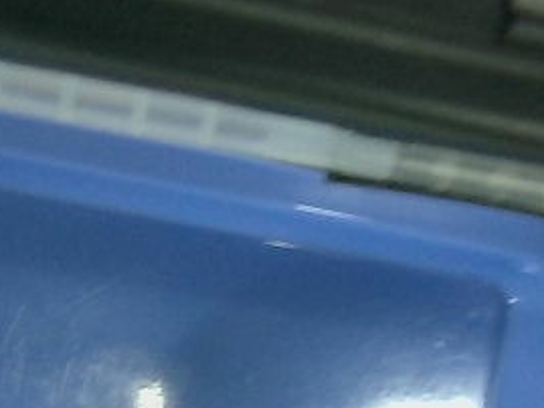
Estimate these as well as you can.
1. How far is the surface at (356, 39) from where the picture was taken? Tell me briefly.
150 millimeters, roughly.
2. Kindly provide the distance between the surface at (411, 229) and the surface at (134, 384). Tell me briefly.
Just about 109 millimeters.
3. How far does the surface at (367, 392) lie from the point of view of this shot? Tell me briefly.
Roughly 332 millimeters from the viewpoint.
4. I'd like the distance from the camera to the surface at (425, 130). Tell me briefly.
152 millimeters from the camera.
